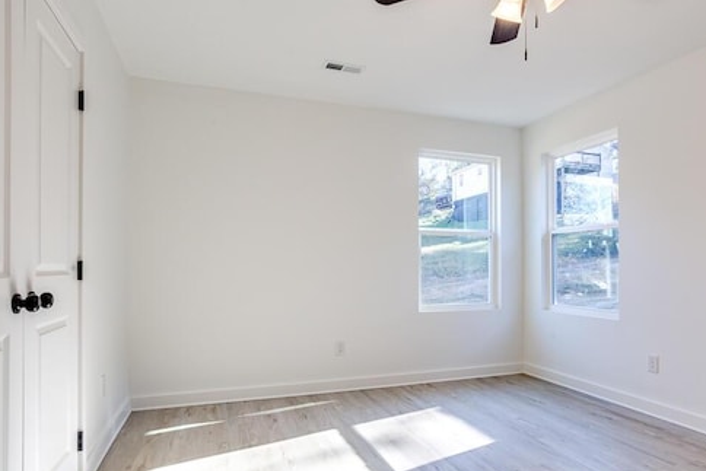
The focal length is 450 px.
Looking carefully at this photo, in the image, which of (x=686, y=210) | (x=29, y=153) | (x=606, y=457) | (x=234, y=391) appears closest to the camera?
(x=29, y=153)

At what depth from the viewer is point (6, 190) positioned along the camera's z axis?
1.55 metres

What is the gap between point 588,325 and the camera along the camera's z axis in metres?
3.60

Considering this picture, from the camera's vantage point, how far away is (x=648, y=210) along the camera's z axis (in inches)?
124

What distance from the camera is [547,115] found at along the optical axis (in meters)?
4.17

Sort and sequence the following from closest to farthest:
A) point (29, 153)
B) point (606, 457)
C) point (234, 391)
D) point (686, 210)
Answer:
point (29, 153) → point (606, 457) → point (686, 210) → point (234, 391)

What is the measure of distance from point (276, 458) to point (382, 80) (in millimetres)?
2716

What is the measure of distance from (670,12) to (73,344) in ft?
11.5

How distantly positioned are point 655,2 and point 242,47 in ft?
7.94

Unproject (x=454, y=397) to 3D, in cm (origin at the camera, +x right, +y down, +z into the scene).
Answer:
(84, 134, 357)

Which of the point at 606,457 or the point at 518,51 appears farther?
the point at 518,51

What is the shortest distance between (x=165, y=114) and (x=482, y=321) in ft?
10.8

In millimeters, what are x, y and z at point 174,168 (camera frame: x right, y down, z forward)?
(-1356, -504, 3615)

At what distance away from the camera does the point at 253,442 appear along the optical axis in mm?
2735

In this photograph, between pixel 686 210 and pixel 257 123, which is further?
pixel 257 123

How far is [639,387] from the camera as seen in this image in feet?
10.2

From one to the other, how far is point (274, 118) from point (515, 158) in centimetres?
241

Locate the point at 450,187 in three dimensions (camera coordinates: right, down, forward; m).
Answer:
(0.97, -0.47, 4.40)

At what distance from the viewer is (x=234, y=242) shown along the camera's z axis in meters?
3.69

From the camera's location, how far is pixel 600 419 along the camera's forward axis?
9.66ft

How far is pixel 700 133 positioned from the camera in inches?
111

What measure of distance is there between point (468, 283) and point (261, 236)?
205cm

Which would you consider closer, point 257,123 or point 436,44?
point 436,44
